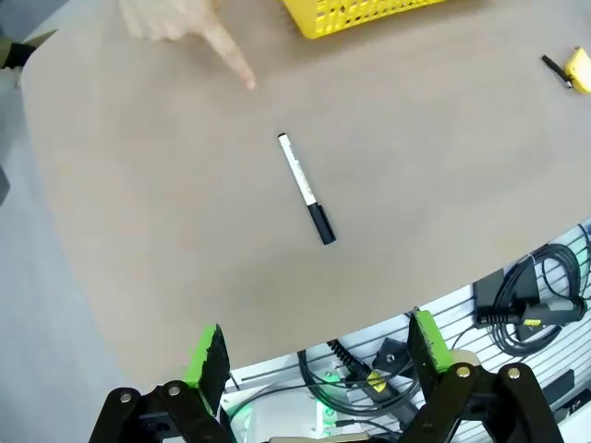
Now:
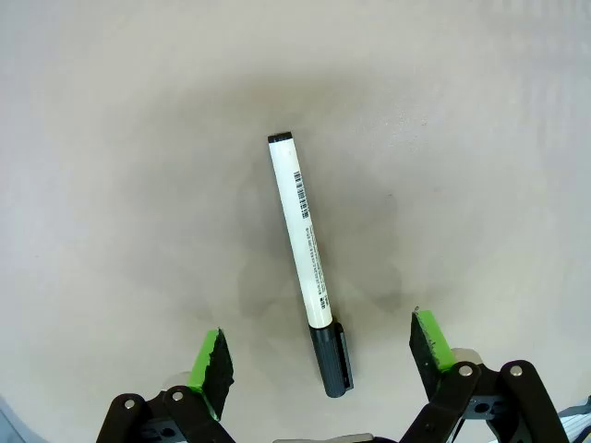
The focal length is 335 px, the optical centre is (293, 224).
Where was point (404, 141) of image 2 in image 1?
[324, 126]
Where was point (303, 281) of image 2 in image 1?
[300, 185]
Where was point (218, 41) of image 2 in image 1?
[253, 107]
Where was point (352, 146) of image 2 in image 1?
[306, 132]
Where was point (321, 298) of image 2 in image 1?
[309, 191]
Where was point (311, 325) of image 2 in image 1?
[308, 204]
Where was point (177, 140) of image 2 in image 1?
[245, 144]
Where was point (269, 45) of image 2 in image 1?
[271, 106]
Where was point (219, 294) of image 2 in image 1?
[269, 203]
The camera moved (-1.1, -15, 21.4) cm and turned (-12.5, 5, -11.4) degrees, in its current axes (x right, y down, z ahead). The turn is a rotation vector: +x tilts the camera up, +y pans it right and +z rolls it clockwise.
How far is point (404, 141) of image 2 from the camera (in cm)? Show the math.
In image 1: (324, 126)
Lens distortion: too large to triangulate
Depth by eye ≈ 13.0 cm
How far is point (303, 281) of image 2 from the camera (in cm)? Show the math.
In image 1: (300, 185)
Lens distortion: small
Without the rotation = (300, 185) rotated by (12.5, -5, 11.4) degrees = (286, 107)
Shift in y = 107 - 281 = -174 px
Pixels from centre = 107 - 224 = -117 px
Depth = (focal length × move down - pixels from centre × move ahead) / shift = (335 × (-15) - (-117) × 21.4) / (-174) = (-5025 - (-2503.8)) / (-174) = -2521.2 / (-174) = 14.5 cm
